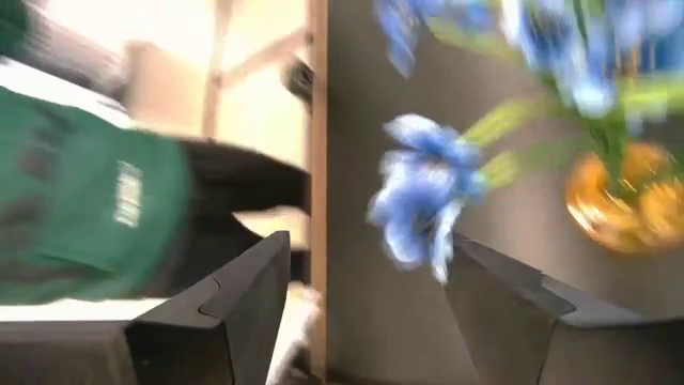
depth of pixel (200, 101)
I need it in metres. No need to be exact. Just the number. Answer: 2.64
what is distance of pixel (112, 338) to the camera
I need it in metres. No need to be exact. Just the number. Answer: 0.03
I want to know how far pixel (374, 199) is from pixel (112, 338). I need it in metres. No need to be exact. Just the number. Answer: 0.41
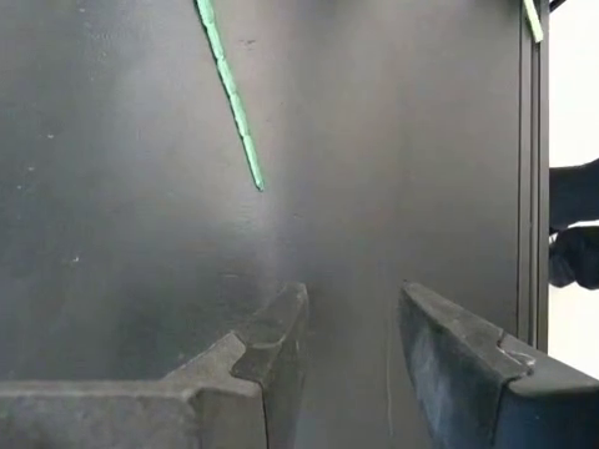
depth of pixel (409, 207)
I need it in metres. No need to be exact. Just the number. Answer: 0.21
what is distance of pixel (578, 185) to the camera
I need it in metres. No need to be exact. Just the number. Answer: 0.77
I want to know how far pixel (275, 149) is from pixel (402, 251). I need it in metres. No need to be exact. Just the number. Answer: 0.08
